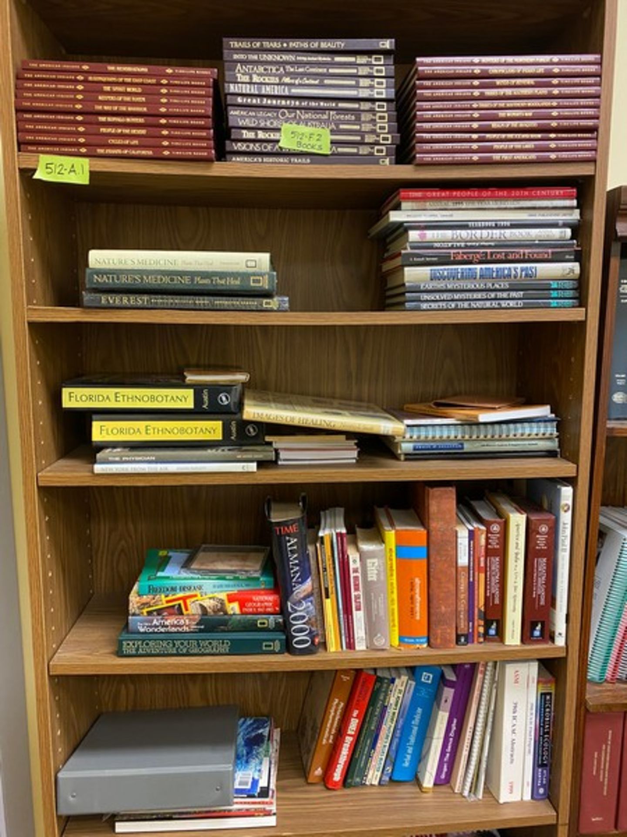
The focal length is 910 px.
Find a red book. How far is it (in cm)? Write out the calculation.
Position in the image: (106, 131)
Endpoints: (18, 130), (211, 133)
Apparent size = sqrt((211 - 18)^2 + (133 - 130)^2) = 193 px
True size: about 27.4 cm
Depth = focal length * true size / apparent size = 910 * 27.4 / 193 = 129.2 cm
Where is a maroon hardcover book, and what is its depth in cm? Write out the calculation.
Position in the image: (114, 109)
Endpoints: (15, 104), (212, 110)
Apparent size = sqrt((212 - 15)^2 + (110 - 104)^2) = 197 px
True size: about 27.9 cm
Depth = focal length * true size / apparent size = 910 * 27.9 / 197 = 128.9 cm
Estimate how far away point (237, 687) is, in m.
1.672
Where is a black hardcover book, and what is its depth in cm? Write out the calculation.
Position in the image: (150, 393)
Endpoints: (61, 392), (240, 397)
Apparent size = sqrt((240 - 61)^2 + (397 - 392)^2) = 179 px
True size: about 26.7 cm
Depth = focal length * true size / apparent size = 910 * 26.7 / 179 = 135.7 cm
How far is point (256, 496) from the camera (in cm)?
162.9
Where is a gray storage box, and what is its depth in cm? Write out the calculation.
Position in the image: (152, 762)
Endpoints: (57, 784), (234, 745)
Apparent size = sqrt((234 - 57)^2 + (784 - 745)^2) = 181 px
True size: about 28.5 cm
Depth = focal length * true size / apparent size = 910 * 28.5 / 181 = 143.3 cm
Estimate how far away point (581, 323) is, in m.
1.376
